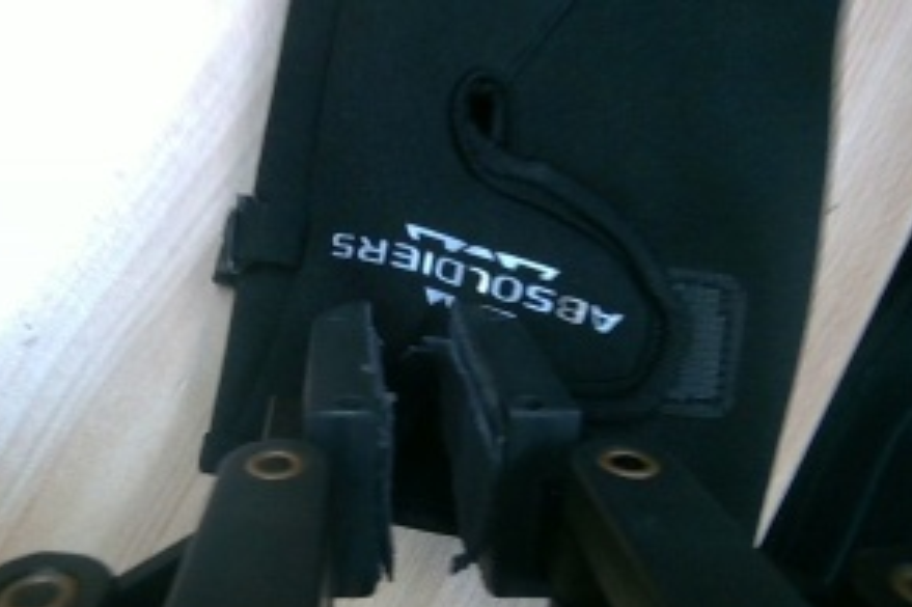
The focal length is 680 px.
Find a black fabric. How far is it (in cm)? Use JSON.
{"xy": [546, 160], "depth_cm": 11.0}
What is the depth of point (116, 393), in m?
0.131
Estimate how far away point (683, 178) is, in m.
0.113
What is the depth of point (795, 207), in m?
0.121
